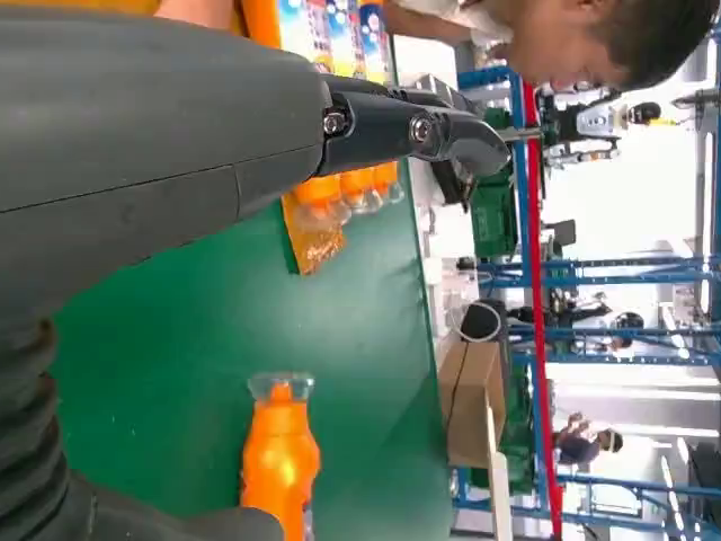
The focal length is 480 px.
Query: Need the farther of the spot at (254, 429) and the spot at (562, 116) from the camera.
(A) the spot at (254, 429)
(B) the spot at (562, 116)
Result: (B)
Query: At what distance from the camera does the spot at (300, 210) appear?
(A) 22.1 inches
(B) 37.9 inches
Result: (A)
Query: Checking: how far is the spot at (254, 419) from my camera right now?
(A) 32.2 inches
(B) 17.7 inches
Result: (B)
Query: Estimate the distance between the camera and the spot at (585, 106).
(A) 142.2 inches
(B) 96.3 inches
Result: (A)
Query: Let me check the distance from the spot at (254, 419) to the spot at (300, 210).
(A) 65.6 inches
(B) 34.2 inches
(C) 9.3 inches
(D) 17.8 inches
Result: (C)
